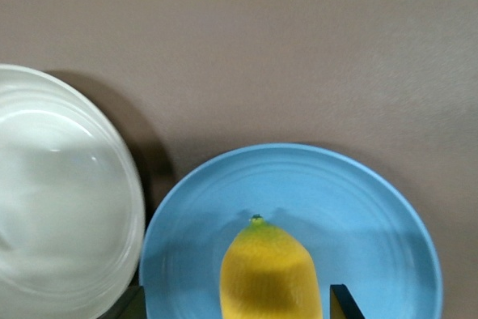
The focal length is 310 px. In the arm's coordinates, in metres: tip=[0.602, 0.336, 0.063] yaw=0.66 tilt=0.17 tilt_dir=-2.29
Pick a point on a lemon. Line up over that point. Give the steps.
Lemon: pixel (272, 295)
Where the gripper would land: (241, 283)
Gap right in the image ≈ 0.018 m
Gap up in the image ≈ -0.005 m
Image right, in the arm's axes = (cos(yaw), sin(yaw)) = (cos(0.66), sin(0.66)) = (0.790, 0.613)
Image up, in the arm's axes = (-sin(yaw), cos(yaw)) = (-0.613, 0.790)
Move = gap right * image right + gap up * image up = 0.018 * (0.790, 0.613) + (-0.005) * (-0.613, 0.790) = (0.017, 0.007) m
New position = tip + move = (0.602, 0.336) + (0.017, 0.007) = (0.619, 0.343) m
Length of the move = sqrt(0.017^2 + 0.007^2) = 0.018 m
Lined up already (within 0.02 m)? 0.018 < 0.02, so yes
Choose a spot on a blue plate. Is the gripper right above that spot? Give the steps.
Blue plate: pixel (387, 223)
Where the gripper would land: (241, 283)
Gap right in the image ≈ 0.086 m
Gap up in the image ≈ 0.022 m
Image right, in the arm's axes = (cos(yaw), sin(yaw)) = (cos(0.66), sin(0.66)) = (0.790, 0.613)
Image up, in the arm's axes = (-sin(yaw), cos(yaw)) = (-0.613, 0.790)
Move = gap right * image right + gap up * image up = 0.086 * (0.790, 0.613) + 0.022 * (-0.613, 0.790) = (0.054, 0.070) m
New position = tip + move = (0.602, 0.336) + (0.054, 0.070) = (0.656, 0.406) m
Length of the move = sqrt(0.054^2 + 0.070^2) = 0.088 m
Lined up (within 0.02 m)? 0.088 >= 0.02, so no
